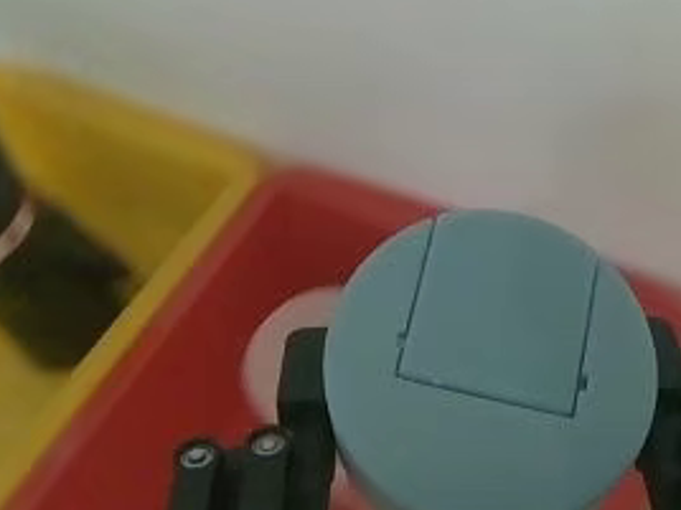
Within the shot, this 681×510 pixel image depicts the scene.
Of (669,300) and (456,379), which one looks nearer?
(456,379)

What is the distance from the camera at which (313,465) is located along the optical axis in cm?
15.4

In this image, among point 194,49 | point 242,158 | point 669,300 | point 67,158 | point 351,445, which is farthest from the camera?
point 67,158

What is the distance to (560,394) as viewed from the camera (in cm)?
15.2

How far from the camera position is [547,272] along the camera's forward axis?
159mm

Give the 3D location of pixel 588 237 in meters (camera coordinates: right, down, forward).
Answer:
(0.085, -0.006, 0.337)

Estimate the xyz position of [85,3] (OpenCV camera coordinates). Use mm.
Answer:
(-102, -101, 402)

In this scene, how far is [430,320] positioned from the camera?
0.158m

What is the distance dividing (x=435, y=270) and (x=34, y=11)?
0.323 m

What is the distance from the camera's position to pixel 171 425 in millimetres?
392

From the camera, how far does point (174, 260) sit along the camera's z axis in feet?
1.283

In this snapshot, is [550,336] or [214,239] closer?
[550,336]

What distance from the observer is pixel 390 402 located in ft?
0.505

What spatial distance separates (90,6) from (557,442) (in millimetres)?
312

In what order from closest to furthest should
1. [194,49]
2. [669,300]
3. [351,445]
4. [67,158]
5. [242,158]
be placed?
[351,445]
[669,300]
[194,49]
[242,158]
[67,158]

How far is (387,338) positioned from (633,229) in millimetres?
187

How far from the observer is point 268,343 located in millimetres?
342

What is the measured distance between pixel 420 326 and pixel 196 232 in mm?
249

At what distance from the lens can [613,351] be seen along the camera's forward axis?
0.154 meters

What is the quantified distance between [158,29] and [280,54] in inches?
2.35

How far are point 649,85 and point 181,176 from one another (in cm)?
22.4

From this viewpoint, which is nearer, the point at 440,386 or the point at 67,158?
the point at 440,386

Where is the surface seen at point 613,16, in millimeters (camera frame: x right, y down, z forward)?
(71, -62, 251)
